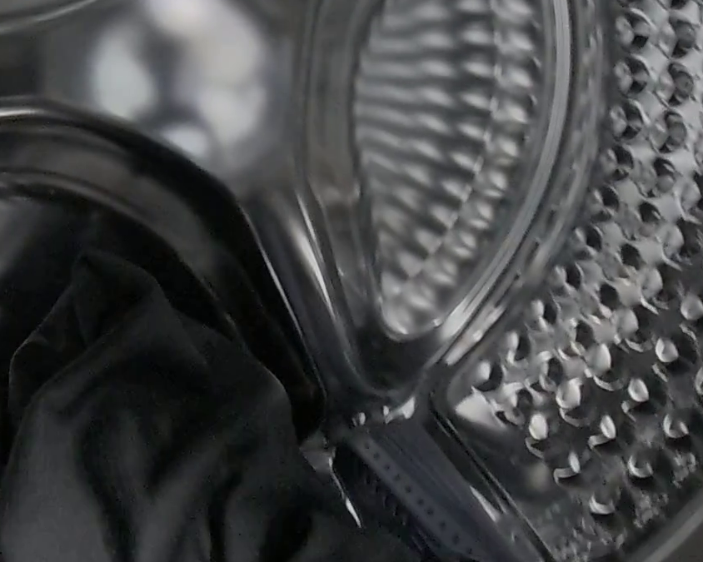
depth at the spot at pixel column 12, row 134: 140 mm
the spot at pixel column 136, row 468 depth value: 86 mm
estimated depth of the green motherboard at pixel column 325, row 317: not found
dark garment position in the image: column 143, row 504
